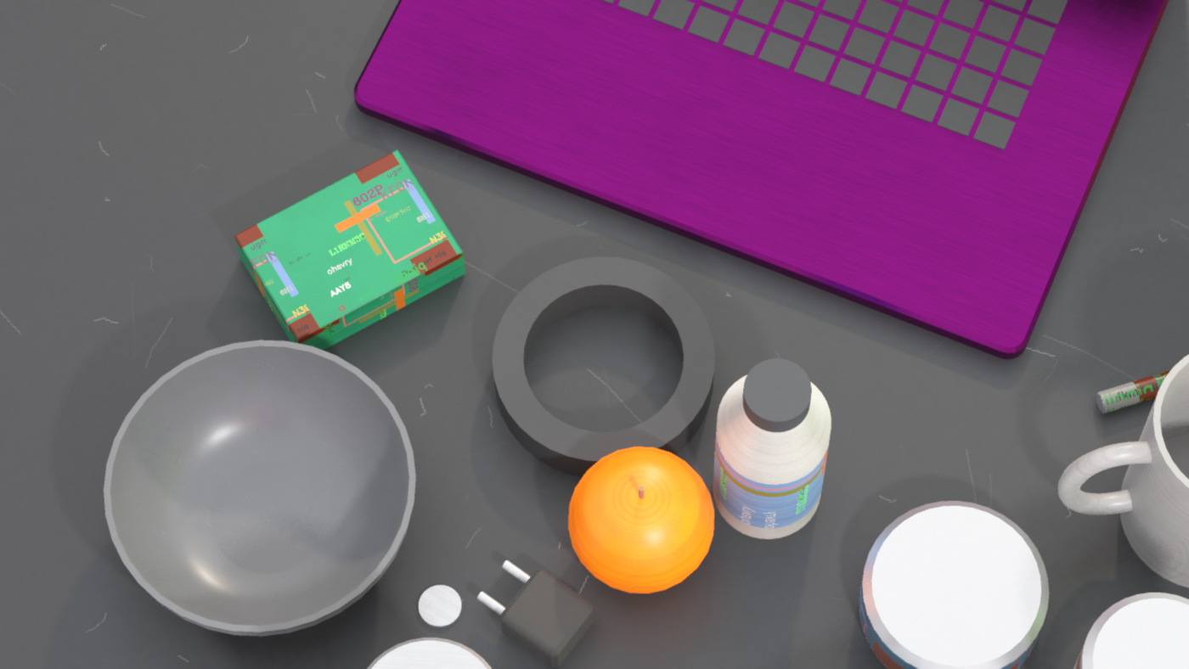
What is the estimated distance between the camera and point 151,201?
1578 millimetres

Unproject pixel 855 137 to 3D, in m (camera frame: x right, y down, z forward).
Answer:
(0.128, -0.097, 1.575)

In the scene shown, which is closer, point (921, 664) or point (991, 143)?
point (921, 664)

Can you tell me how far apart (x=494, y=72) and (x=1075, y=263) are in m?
0.30

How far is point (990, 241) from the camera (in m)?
1.55

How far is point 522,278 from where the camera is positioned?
5.117ft

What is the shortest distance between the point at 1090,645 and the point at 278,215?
450mm

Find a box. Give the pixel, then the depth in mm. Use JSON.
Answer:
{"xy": [351, 254], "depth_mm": 1536}

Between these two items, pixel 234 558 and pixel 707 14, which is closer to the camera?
pixel 234 558

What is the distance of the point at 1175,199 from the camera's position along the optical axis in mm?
1573

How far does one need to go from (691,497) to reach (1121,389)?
222 mm

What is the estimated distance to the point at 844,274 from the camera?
154.5 centimetres

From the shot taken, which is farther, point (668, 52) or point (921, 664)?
point (668, 52)

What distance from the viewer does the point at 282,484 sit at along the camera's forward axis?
1514 mm

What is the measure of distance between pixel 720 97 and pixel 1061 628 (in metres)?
0.31

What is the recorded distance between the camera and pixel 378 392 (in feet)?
4.87

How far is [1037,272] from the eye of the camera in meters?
1.54

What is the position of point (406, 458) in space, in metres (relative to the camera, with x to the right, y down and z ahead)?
(-0.087, 0.057, 1.475)
